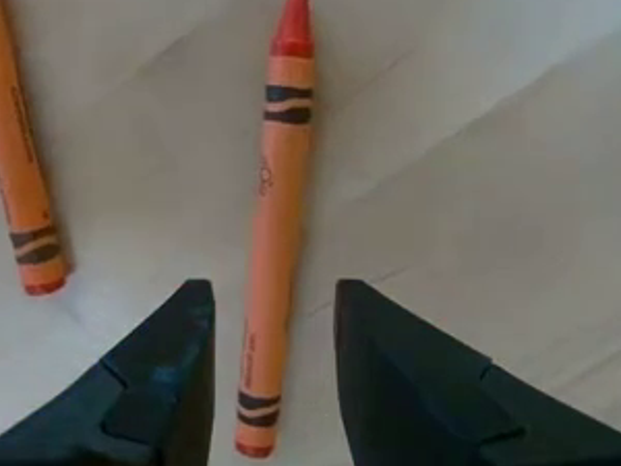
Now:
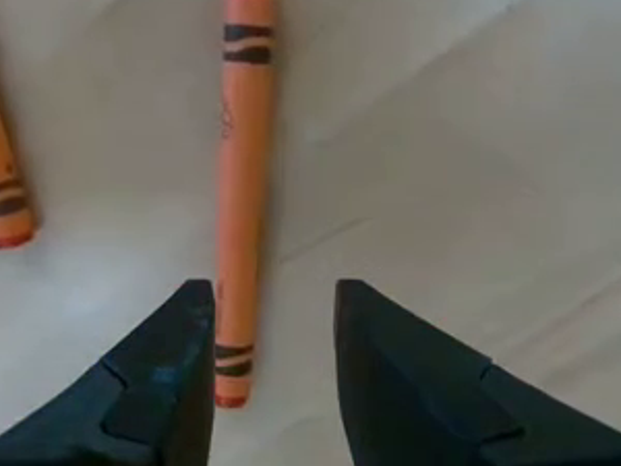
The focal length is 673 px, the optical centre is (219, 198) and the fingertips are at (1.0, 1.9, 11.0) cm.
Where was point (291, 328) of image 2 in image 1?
[317, 380]
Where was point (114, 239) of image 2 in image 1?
[146, 288]
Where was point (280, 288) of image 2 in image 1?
[308, 340]
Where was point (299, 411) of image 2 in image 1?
[320, 459]
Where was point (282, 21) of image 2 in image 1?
[321, 83]
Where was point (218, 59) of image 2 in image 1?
[259, 118]
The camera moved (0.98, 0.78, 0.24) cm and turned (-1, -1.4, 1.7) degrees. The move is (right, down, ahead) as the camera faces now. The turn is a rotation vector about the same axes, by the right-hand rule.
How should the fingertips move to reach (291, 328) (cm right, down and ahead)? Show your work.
Match in image 1: (317, 380)
Lens distortion: small
Corrected for the turn = (317, 380) rotated by (1, 1.4, -1.7) degrees = (339, 365)
Shift in x = 339 - 291 = 48 px
Pixels from centre = 339 - 219 = 120 px
Depth = (focal length × move right - pixels from centre × move ahead) / shift = (673 × 0.98 - 120 × 0.24) / 48 = (659.54 - 28.8) / 48 = 630.74 / 48 = 13.1 cm
Right of the camera = (x - centre x) × depth / focal length = (291 - 219) × 13.1 / 673 = 1.4 cm
Down from the camera = (y - centre y) × depth / focal length = (328 - 198) × 13.1 / 673 = 2.5 cm
From the fingertips = (right, down, depth) - fingertips = (1.4, 2.5, 13.1) - (1.0, 1.9, 11.0) = (0.4, 0.6, 2.1) cm
Between the fingers? no
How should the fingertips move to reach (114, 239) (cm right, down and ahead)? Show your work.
Match in image 1: (146, 288)
Lens distortion: small
Corrected for the turn = (146, 288) rotated by (1, 1.4, -1.7) degrees = (165, 278)
Shift in x = 165 - 114 = 51 px
Pixels from centre = 165 - 219 = -54 px
Depth = (focal length × move right - pixels from centre × move ahead) / shift = (673 × 0.98 - (-54) × 0.24) / 51 = (659.54 - (-12.96)) / 51 = 672.5 / 51 = 13.2 cm
Right of the camera = (x - centre x) × depth / focal length = (114 - 219) × 13.2 / 673 = -2.1 cm
Down from the camera = (y - centre y) × depth / focal length = (239 - 198) × 13.2 / 673 = 0.8 cm
From the fingertips = (right, down, depth) - fingertips = (-2.1, 0.8, 13.2) - (1.0, 1.9, 11.0) = (-3.1, -1.1, 2.2) cm
Between the fingers? no
